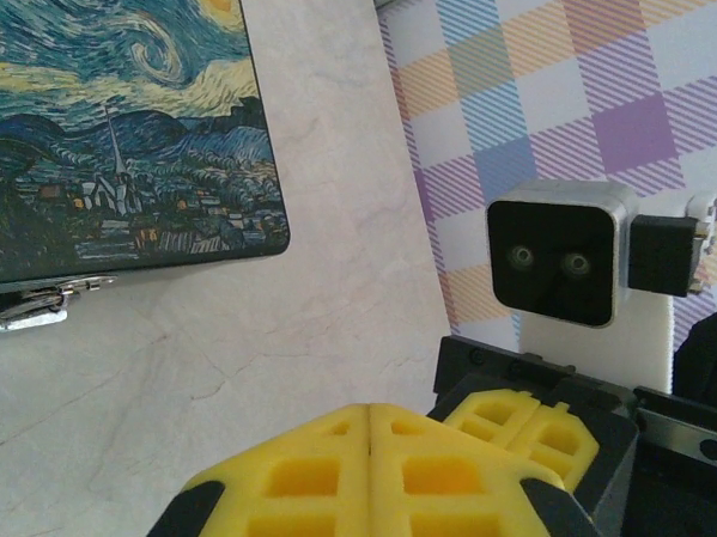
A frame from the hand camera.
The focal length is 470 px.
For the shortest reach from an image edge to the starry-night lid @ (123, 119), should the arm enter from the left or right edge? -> left
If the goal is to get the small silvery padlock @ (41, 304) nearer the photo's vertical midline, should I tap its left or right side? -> left
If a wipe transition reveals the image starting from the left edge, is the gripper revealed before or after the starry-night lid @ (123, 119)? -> after
